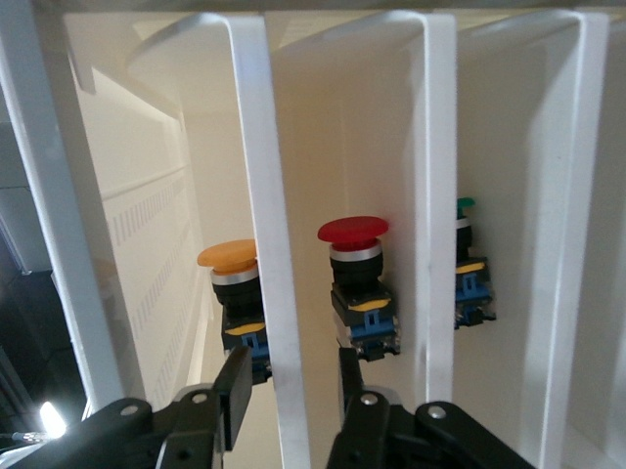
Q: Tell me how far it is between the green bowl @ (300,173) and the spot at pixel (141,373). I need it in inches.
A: This photo doesn't show any green bowl.
Q: Given the spot at pixel (408,390) and the spot at pixel (435,403), return the one closer to the camera.
A: The spot at pixel (435,403).
Q: Locate a red-capped button with one point.
A: (352,234)
